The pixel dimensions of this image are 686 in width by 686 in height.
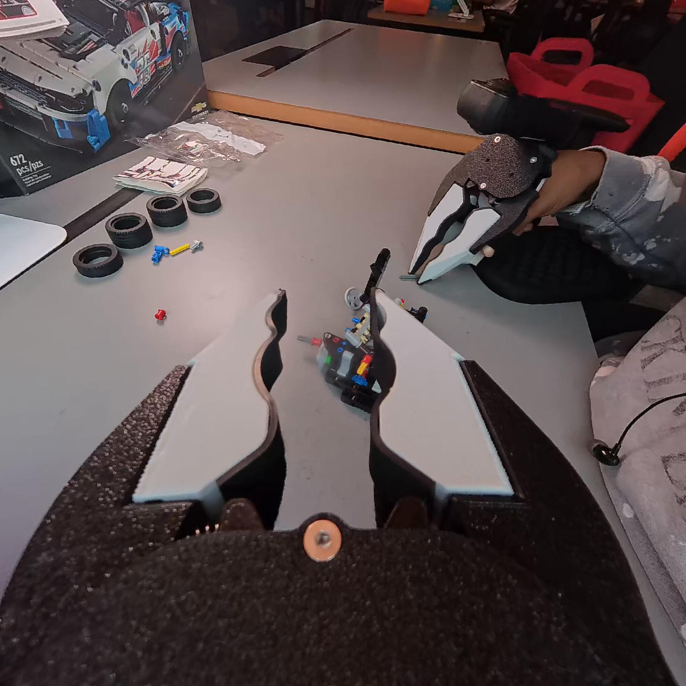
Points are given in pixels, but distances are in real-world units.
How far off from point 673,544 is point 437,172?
54.6cm

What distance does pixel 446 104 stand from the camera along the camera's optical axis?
0.698 meters

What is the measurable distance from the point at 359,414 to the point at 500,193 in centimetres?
23.8

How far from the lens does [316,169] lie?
0.535 meters

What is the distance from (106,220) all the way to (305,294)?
0.282 meters

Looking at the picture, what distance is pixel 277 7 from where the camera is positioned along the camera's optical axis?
3209 millimetres

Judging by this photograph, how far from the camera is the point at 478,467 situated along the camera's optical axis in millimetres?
69

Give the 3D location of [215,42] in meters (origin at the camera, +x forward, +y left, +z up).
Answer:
(2.770, 1.125, 2.654)

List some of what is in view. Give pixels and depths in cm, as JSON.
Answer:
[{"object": "red pin", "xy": [160, 313], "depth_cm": 30.7}, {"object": "sticker sheet", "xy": [162, 175], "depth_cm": 46.4}, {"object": "toy car box", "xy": [72, 64], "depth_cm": 40.8}]

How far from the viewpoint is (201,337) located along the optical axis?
0.990 ft

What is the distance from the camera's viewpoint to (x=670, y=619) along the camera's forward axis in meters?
0.198

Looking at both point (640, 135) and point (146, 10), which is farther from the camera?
point (640, 135)

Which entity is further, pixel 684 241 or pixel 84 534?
pixel 684 241

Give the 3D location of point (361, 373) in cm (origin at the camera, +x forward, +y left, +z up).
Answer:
(25.9, -1.4, -2.3)

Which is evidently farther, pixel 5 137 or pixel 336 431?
pixel 5 137

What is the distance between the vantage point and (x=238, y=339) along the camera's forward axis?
10.3cm

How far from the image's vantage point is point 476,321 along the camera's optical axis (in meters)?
0.343

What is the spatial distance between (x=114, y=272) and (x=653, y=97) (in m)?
1.254
